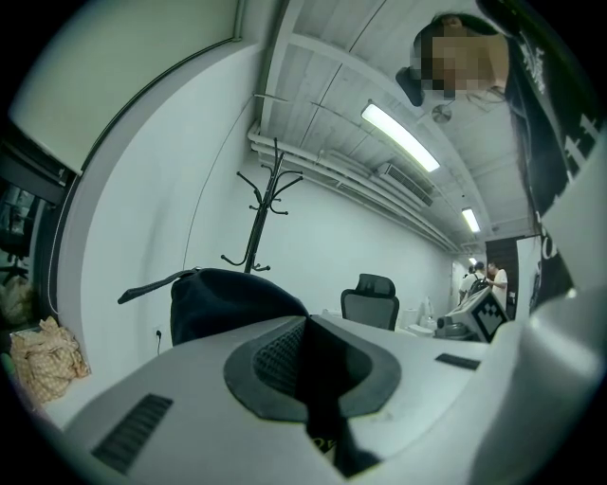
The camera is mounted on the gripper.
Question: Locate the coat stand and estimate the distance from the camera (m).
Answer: [258, 218], 0.72 m

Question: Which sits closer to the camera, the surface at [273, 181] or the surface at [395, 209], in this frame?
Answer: surface at [273, 181]

